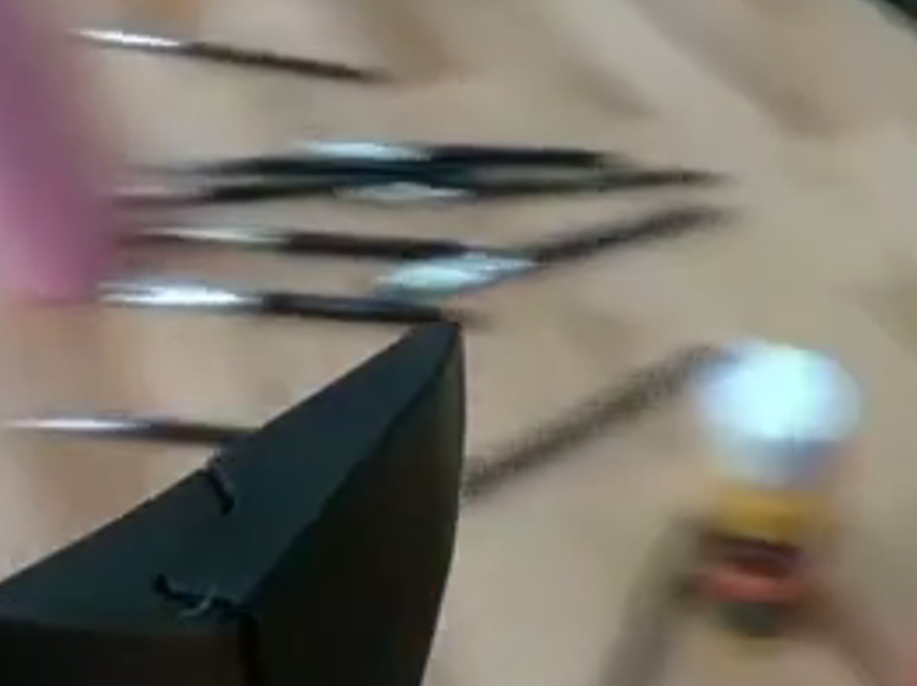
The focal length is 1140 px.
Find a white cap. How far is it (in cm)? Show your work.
Location: (782, 404)
Endpoints: (778, 348), (778, 484)
Size in pixels = 484 − 348 = 136 px
Real size ≈ 3.0 cm
Depth = focal length × real size ÷ size in pixels = 1140 × 3.0 ÷ 136 = 25.1 cm
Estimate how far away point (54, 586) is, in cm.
6.1
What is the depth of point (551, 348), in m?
0.39
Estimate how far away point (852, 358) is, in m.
0.39
